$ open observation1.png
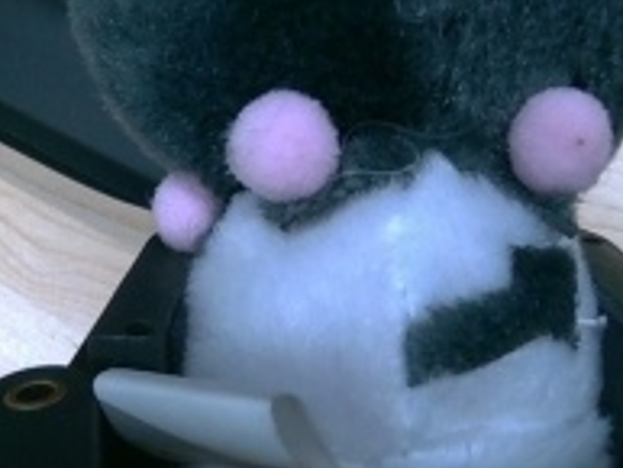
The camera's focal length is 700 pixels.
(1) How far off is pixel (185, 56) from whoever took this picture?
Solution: 0.075 meters
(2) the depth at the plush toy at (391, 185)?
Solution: 0.073 meters
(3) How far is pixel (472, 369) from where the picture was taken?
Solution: 0.070 meters
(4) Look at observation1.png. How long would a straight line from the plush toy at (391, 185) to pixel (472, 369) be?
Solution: 0.020 meters
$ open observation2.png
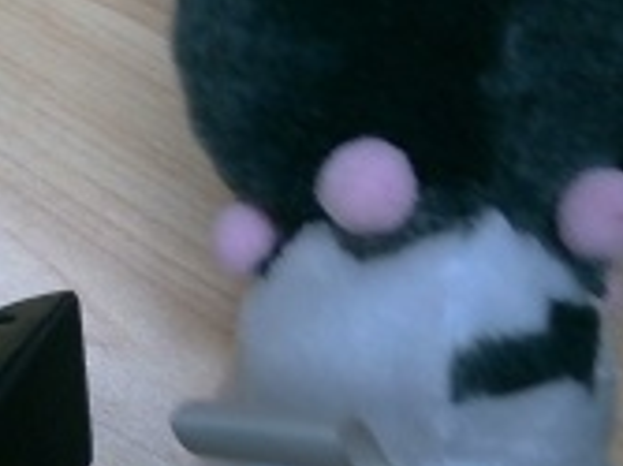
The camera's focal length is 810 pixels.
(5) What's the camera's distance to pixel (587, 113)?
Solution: 0.083 meters
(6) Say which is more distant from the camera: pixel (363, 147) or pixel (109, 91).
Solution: pixel (109, 91)
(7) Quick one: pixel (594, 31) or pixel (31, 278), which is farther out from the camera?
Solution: pixel (31, 278)
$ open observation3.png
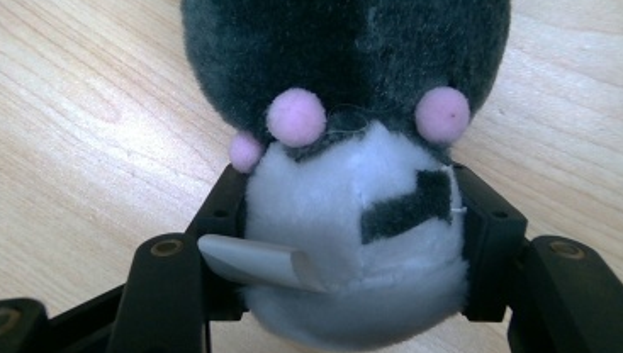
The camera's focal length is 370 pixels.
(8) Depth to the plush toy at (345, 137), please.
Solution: 0.072 meters
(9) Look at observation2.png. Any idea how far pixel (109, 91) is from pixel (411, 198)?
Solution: 0.079 meters
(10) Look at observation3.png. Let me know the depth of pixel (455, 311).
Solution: 0.080 meters
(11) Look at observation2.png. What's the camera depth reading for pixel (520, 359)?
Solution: 0.079 meters
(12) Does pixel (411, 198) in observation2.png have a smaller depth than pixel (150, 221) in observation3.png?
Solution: yes
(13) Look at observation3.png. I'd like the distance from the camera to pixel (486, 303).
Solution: 0.080 meters
